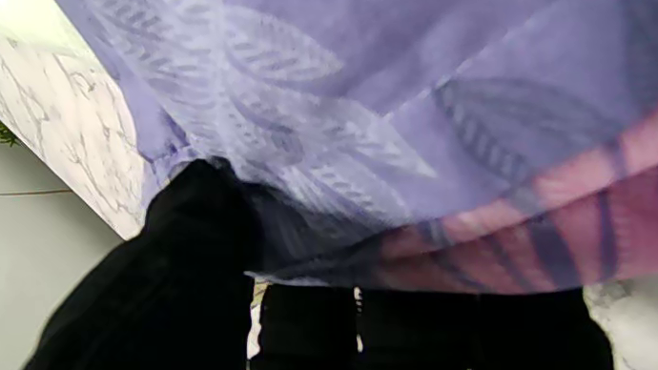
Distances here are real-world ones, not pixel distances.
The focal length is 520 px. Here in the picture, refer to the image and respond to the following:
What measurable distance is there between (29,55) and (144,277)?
468 mm

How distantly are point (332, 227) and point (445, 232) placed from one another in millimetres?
20

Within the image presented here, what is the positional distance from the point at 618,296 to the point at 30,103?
53.1 centimetres

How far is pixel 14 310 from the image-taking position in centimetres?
46.7

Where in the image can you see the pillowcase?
[400, 33]

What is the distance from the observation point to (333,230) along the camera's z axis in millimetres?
94

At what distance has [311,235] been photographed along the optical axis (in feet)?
0.32

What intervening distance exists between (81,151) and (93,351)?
1.540 ft

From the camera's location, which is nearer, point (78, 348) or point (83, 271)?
point (78, 348)

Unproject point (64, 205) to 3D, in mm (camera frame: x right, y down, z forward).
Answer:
(-311, 24, 587)

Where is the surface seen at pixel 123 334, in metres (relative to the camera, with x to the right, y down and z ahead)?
(-0.027, 0.019, 0.065)

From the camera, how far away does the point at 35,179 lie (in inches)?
24.26

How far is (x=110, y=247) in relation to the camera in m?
0.55

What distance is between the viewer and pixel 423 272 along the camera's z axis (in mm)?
94

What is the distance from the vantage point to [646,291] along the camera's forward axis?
0.18 meters

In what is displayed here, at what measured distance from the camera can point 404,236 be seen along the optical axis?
0.09 m
